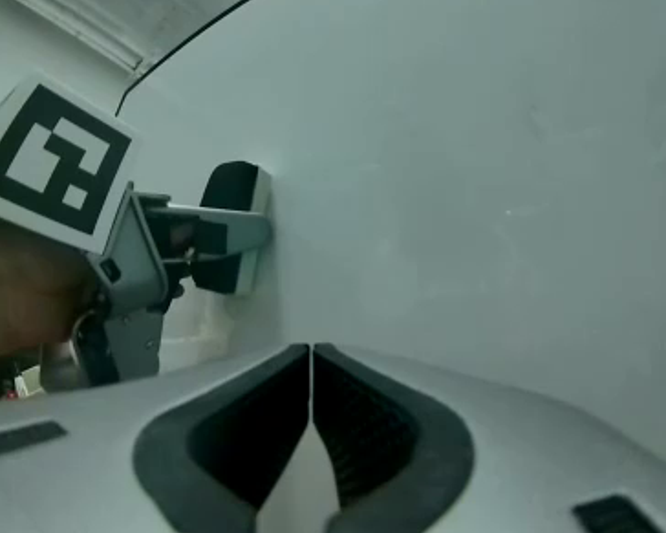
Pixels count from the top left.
Question: Looking at this photo, what's the depth of the eraser at pixel column 236, row 191 (centimetres)?
Answer: Approximately 21.1 centimetres

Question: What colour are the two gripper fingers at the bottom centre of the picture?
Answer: The gripper fingers are black.

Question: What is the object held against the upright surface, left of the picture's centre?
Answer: It is a whiteboard eraser held by another gripper.

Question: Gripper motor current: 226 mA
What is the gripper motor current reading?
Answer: 226 mA

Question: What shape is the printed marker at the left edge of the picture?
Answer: Square

